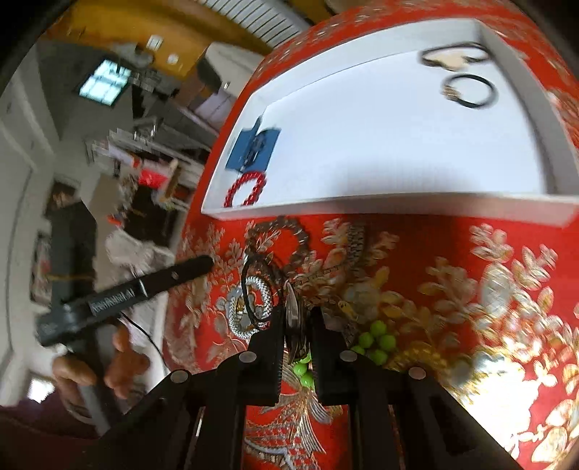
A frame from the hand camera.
I'd like the distance from the camera to pixel (212, 278). Report lengths in centimeters. -> About 25.9 cm.
I'd like the distance from the camera to pixel (155, 158). Report lengths in centimeters. -> About 218.0 cm.
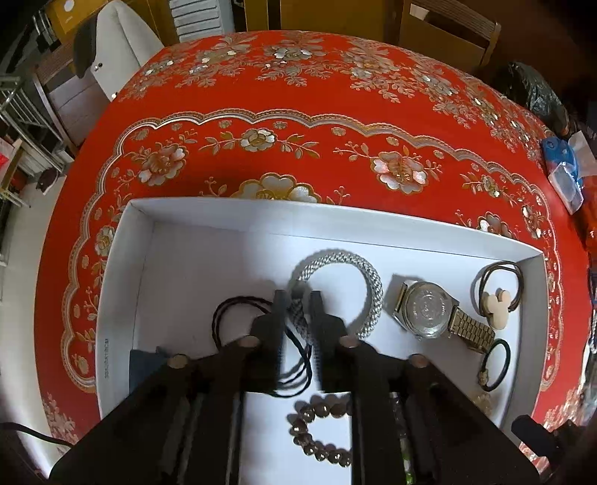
I'd like the distance from the camera to pixel (447, 318). Report lengths in centimeters. -> About 11.6 cm.
I'd like the distance from the camera to pixel (356, 272). Report lengths in centimeters. -> About 13.9 cm.
